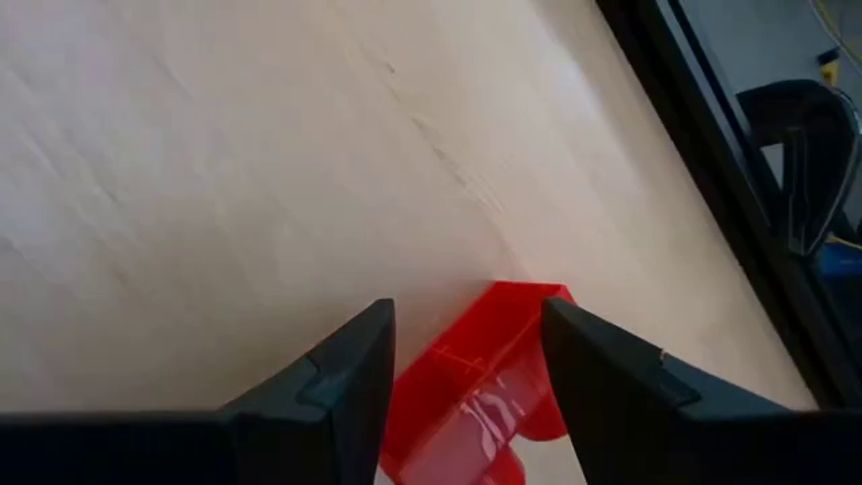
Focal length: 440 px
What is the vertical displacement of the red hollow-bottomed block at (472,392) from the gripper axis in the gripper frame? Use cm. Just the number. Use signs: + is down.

1.4

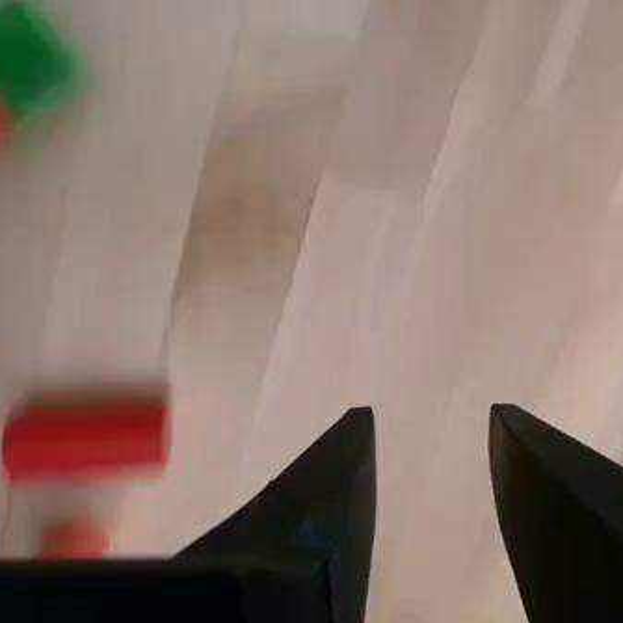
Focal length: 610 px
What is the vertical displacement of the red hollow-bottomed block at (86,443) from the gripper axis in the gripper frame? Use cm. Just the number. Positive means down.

6.9

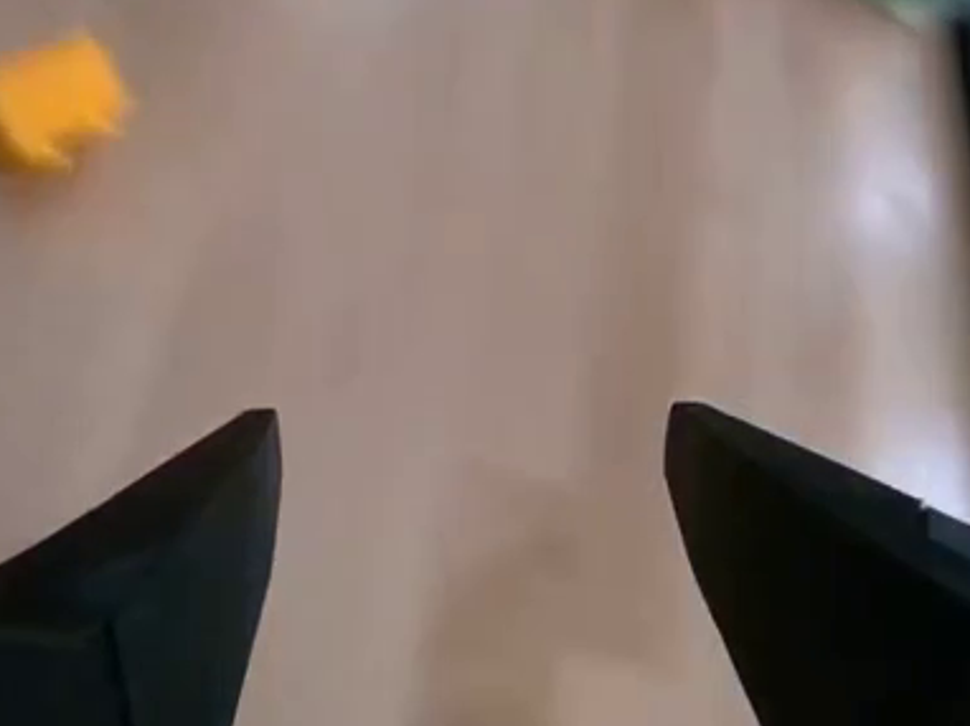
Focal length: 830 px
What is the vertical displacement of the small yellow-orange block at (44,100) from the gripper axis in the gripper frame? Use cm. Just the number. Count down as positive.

-3.2

